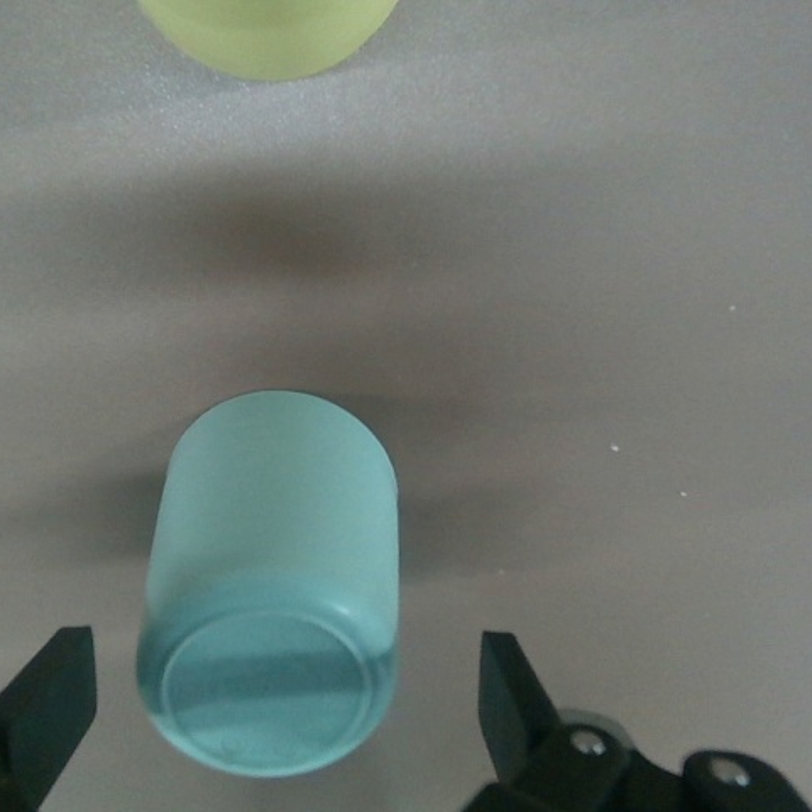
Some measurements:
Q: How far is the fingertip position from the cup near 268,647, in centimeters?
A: 3.4 cm
